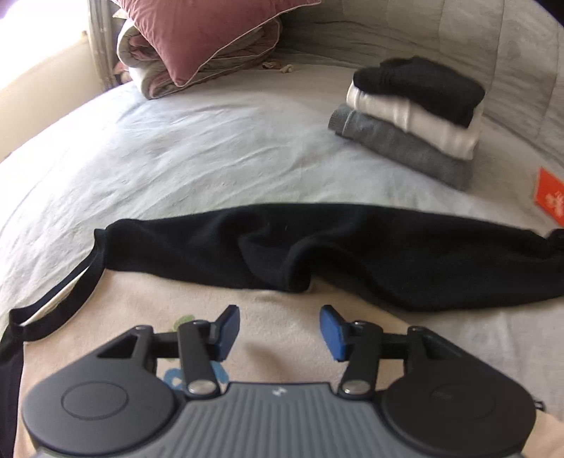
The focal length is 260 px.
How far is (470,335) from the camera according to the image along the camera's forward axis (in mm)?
152

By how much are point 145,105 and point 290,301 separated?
2.213 feet

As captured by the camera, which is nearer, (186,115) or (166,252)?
(166,252)

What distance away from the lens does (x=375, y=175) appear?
281mm

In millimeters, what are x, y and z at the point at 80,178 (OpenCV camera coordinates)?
(-342, -121, 346)

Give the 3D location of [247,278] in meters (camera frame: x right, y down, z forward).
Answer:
(-0.024, 0.023, 0.195)

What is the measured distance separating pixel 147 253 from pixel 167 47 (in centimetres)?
54.5

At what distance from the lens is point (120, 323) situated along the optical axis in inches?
7.05

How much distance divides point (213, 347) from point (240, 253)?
0.122 m

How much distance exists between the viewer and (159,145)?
0.370m

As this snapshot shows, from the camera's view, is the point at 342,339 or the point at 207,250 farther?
the point at 207,250

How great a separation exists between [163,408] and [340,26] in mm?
848

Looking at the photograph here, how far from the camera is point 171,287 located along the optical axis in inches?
7.86

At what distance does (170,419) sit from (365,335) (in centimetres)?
7.3

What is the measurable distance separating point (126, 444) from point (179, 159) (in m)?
0.352

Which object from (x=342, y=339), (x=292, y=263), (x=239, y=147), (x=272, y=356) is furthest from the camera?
(x=239, y=147)

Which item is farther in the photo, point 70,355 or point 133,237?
point 133,237

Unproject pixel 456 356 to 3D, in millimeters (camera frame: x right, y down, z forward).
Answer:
(63, 38, 72)

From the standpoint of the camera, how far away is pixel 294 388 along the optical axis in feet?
0.202

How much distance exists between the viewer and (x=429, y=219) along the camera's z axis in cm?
20.2

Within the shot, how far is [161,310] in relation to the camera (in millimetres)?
186

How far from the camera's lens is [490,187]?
0.854 feet

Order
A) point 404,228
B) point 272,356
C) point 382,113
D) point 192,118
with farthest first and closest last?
1. point 192,118
2. point 382,113
3. point 404,228
4. point 272,356
